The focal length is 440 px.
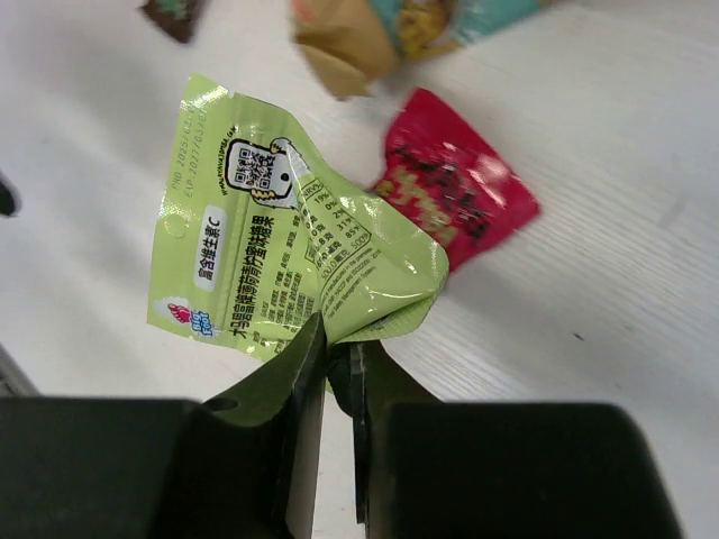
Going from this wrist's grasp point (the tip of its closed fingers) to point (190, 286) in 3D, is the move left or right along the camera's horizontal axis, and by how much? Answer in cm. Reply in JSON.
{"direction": "left", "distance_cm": 5.2}

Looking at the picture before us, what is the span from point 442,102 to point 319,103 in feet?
0.289

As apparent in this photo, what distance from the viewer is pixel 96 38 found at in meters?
0.366

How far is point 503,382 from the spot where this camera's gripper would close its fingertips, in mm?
116

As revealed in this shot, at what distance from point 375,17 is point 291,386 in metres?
0.169

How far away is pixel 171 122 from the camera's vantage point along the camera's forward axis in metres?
0.328

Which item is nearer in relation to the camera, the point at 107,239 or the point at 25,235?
the point at 107,239

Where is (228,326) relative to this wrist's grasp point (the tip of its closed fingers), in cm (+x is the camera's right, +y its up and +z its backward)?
(-4.0, -0.1, -0.6)

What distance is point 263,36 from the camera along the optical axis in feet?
0.952

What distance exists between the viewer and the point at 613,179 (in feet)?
0.667

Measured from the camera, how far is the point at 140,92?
13.48 inches

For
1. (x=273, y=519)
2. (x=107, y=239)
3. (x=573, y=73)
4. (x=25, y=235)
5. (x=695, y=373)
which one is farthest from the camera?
(x=25, y=235)

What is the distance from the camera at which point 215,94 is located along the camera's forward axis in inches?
4.98

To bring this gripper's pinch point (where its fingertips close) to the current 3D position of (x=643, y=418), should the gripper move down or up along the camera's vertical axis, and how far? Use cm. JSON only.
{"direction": "down", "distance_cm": 4.8}

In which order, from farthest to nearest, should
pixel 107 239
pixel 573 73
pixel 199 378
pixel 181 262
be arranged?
1. pixel 107 239
2. pixel 199 378
3. pixel 573 73
4. pixel 181 262

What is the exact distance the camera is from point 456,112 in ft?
0.718

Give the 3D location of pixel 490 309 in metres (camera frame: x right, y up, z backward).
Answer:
(0.068, -0.017, -0.228)

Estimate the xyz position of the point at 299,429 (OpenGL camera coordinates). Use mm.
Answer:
(-12, -31, -89)

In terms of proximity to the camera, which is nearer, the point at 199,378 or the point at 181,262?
the point at 181,262

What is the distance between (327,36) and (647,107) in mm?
147

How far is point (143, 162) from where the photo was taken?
1.120ft

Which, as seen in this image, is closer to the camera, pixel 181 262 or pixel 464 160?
pixel 181 262

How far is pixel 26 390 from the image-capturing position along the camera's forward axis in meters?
0.412

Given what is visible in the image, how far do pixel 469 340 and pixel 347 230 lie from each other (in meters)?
0.134

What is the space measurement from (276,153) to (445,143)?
12.4cm

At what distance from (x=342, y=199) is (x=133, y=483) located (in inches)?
3.96

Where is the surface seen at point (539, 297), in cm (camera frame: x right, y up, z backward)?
(8.9, -1.0, -21.8)
